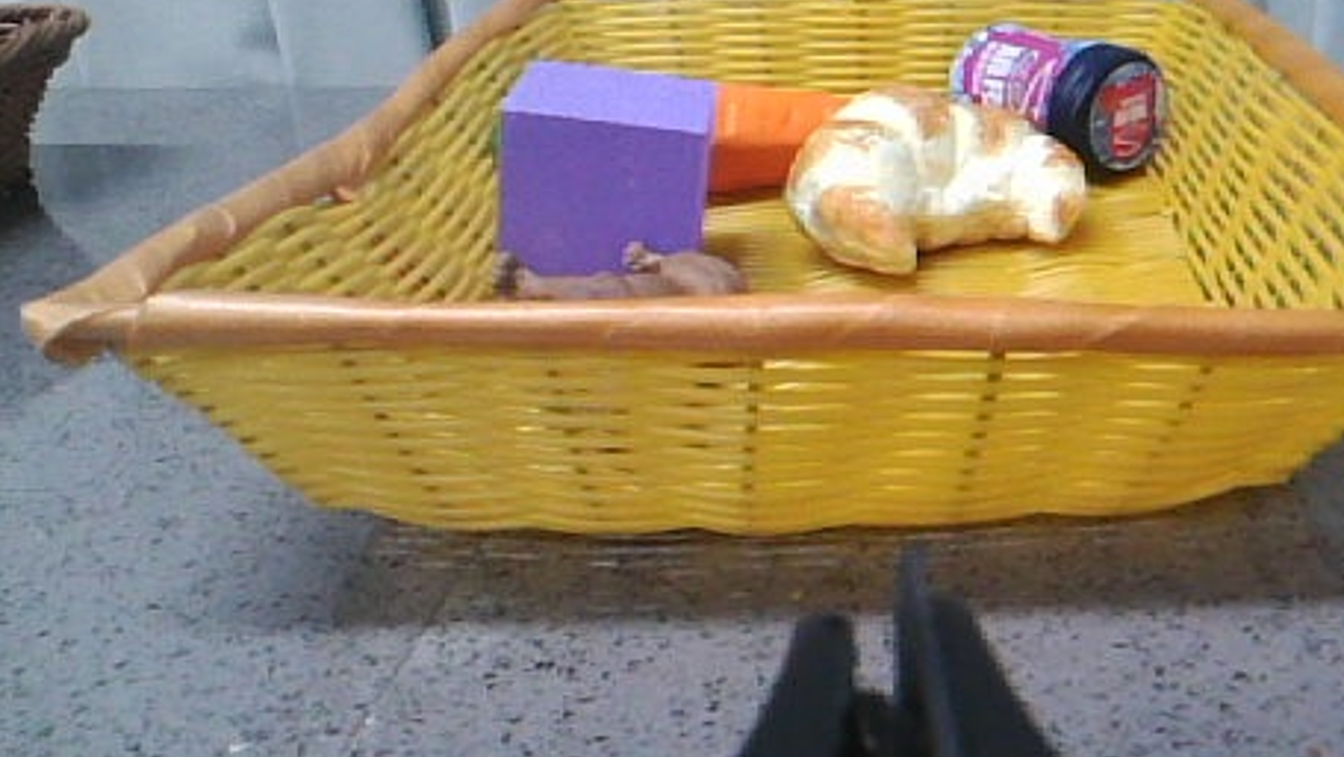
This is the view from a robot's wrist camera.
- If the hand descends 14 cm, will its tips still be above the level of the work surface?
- no
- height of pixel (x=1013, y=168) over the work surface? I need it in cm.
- around 3.4 cm
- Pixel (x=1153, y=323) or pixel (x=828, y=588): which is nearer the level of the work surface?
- pixel (x=828, y=588)
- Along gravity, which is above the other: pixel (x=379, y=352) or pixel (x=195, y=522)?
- pixel (x=379, y=352)
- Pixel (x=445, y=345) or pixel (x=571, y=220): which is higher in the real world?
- pixel (x=445, y=345)
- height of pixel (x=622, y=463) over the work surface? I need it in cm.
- around 3.7 cm
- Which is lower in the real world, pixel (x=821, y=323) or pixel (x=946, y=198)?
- pixel (x=946, y=198)
